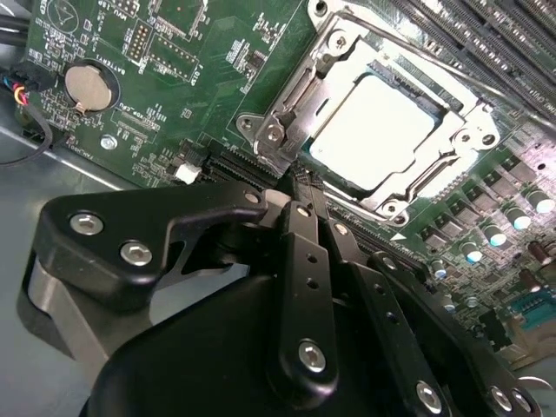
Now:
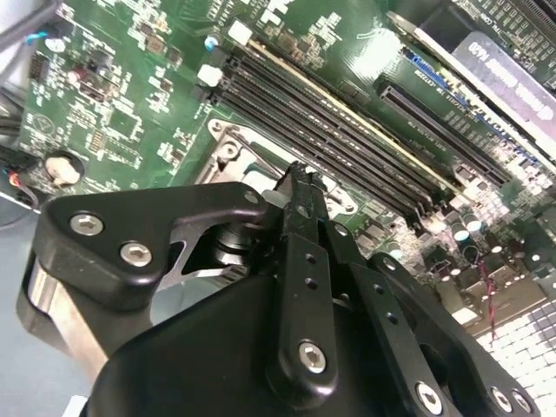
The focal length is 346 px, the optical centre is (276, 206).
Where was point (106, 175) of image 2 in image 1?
[148, 97]
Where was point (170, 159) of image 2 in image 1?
[244, 67]
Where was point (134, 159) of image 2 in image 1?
[191, 69]
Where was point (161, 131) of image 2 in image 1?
[235, 20]
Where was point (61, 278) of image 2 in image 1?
on the gripper
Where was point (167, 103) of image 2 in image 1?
out of view
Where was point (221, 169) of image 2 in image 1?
[320, 76]
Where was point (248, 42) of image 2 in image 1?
out of view
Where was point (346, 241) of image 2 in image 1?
on the gripper
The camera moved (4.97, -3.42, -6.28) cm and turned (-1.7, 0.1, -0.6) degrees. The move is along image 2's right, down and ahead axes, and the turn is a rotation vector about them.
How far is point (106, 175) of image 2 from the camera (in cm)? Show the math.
Match in image 1: (148, 97)
Lens distortion: small
With the camera's turn undone = (148, 97) rotated by (1.7, -0.1, 0.6) degrees = (147, 84)
Shift in y = 84 - 175 = -91 px
Pixels from centre = 84 - 206 = -122 px
Depth = (focal length * move down - pixels from centre * move ahead) / shift = (346 * (-3.42) - (-122) * (-6.28)) / (-91) = (-1183.32 - 766.16) / (-91) = -1949.48 / (-91) = 21.4 cm
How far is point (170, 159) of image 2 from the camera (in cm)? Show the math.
Match in image 1: (244, 67)
Lens distortion: small
With the camera's turn undone = (244, 67) rotated by (1.7, -0.1, 0.6) degrees = (245, 55)
Shift in y = 55 - 159 = -104 px
Pixels from centre = 55 - 206 = -151 px
Depth = (focal length * move down - pixels from centre * move ahead) / shift = (346 * (-3.42) - (-151) * (-6.28)) / (-104) = (-1183.32 - 948.28) / (-104) = -2131.6 / (-104) = 20.5 cm
